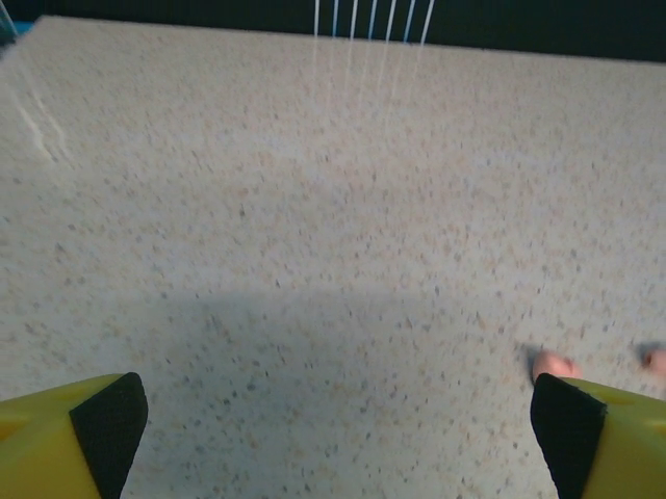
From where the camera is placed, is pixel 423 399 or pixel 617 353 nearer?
pixel 423 399

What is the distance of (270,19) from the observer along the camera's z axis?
40.1 cm

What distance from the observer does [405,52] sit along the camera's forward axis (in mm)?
402

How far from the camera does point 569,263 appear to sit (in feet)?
0.823

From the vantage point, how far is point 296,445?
17.5 centimetres

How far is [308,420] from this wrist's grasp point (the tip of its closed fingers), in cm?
10.0

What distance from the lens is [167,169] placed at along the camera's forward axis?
10.76 inches

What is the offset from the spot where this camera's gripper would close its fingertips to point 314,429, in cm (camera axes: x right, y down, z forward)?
(-0.9, 4.6, 8.7)

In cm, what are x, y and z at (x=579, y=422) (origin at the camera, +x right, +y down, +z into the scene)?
(4.8, 3.4, 7.7)

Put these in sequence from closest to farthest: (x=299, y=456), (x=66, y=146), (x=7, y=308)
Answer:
1. (x=299, y=456)
2. (x=7, y=308)
3. (x=66, y=146)

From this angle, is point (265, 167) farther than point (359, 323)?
Yes

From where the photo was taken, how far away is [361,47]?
0.401m

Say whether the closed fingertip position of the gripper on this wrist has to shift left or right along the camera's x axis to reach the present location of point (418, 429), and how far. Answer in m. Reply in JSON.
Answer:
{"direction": "right", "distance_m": 0.038}

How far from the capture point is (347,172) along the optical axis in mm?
286

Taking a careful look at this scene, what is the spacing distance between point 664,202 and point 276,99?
0.306 metres

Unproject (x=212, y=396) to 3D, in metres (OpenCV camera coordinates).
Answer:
(-0.055, 0.068, 0.185)

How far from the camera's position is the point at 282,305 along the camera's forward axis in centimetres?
21.7

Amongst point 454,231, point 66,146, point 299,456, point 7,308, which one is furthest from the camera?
point 66,146

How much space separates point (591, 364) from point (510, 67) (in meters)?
0.312

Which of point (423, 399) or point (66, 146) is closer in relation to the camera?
point (423, 399)

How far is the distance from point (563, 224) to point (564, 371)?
0.118 m

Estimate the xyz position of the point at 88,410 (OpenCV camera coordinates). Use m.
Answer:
(-0.045, 0.030, 0.075)

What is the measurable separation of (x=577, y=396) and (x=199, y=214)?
0.222 meters

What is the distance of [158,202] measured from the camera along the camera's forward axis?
255mm

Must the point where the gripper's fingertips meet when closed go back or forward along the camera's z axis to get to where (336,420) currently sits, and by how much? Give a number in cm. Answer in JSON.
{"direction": "forward", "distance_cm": 9.0}

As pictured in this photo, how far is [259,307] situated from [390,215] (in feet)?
0.343

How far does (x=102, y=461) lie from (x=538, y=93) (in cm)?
42.5
